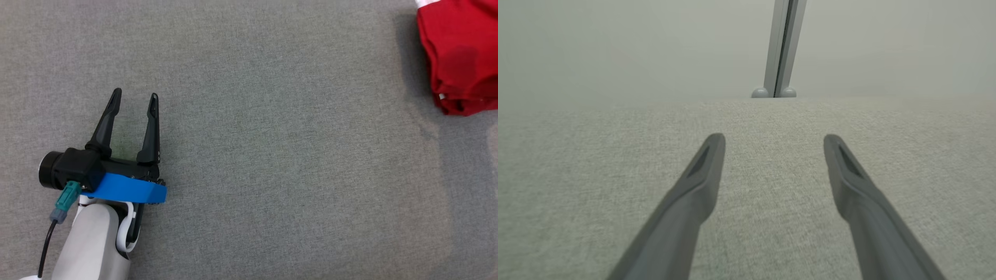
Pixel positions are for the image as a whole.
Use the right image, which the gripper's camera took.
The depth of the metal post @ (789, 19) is 52 cm.
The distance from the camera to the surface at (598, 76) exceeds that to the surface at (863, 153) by 31 cm.
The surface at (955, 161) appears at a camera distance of 20 cm.
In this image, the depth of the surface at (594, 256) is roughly 13 cm.
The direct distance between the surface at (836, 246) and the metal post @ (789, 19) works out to 50 cm.
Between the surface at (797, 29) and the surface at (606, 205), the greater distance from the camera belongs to the surface at (797, 29).
